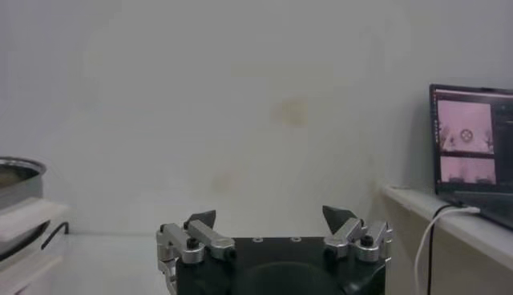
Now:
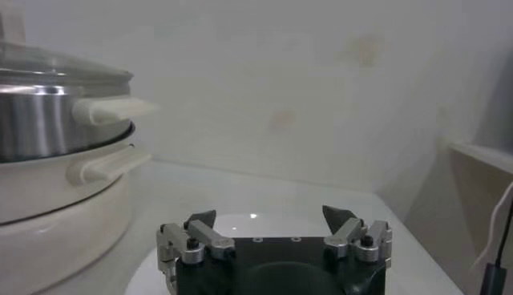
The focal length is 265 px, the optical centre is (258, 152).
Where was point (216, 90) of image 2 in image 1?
[154, 159]
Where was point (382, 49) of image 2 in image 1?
[307, 109]
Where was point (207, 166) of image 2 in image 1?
[151, 234]
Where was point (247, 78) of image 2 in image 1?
[183, 145]
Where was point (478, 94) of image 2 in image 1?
[395, 142]
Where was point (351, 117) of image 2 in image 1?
[288, 173]
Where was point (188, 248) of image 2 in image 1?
on the gripper
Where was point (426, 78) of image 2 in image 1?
[350, 132]
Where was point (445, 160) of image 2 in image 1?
[379, 203]
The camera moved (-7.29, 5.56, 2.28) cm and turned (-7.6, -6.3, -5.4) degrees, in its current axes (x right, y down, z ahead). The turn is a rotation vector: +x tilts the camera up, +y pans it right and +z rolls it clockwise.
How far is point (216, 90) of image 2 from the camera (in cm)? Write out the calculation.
Match in image 1: (154, 159)
Lens distortion: small
Corrected for the turn = (154, 159) rotated by (7.6, 6.3, 5.4) degrees = (187, 116)
Parallax in x = 187 - 216 = -29 px
Pixels from centre = 187 - 258 = -71 px
Depth = (focal length * move right - pixels from centre * move ahead) / parallax = (265 * (-7.29) - (-71) * 2.28) / (-29) = (-1931.85 - (-161.88)) / (-29) = -1769.97 / (-29) = 61.0 cm
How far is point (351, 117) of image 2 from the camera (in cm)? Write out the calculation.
Match in image 1: (288, 173)
Lens distortion: small
Corrected for the turn = (288, 173) rotated by (7.6, 6.3, 5.4) degrees = (317, 142)
Parallax in x = 317 - 351 = -34 px
Pixels from centre = 317 - 258 = 59 px
Depth = (focal length * move right - pixels from centre * move ahead) / parallax = (265 * (-7.29) - 59 * 2.28) / (-34) = (-1931.85 - 134.52) / (-34) = -2066.37 / (-34) = 60.8 cm
